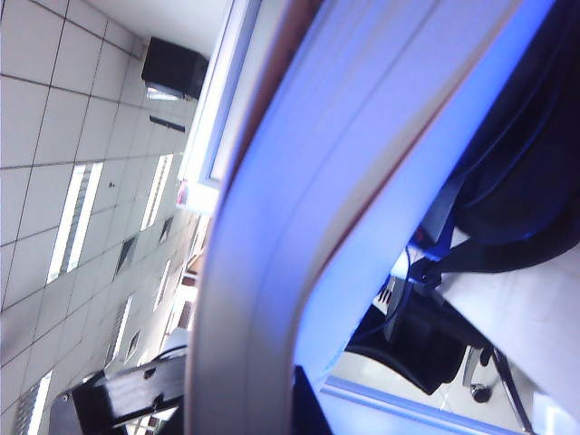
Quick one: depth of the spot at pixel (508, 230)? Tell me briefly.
Approximately 0.30 m.
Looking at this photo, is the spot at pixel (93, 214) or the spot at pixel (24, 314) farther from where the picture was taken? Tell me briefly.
The spot at pixel (93, 214), I'd say.
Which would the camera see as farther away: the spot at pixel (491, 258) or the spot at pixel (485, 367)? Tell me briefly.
The more distant is the spot at pixel (485, 367).
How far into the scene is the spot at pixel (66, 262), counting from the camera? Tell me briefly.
The depth is 3.66 m.
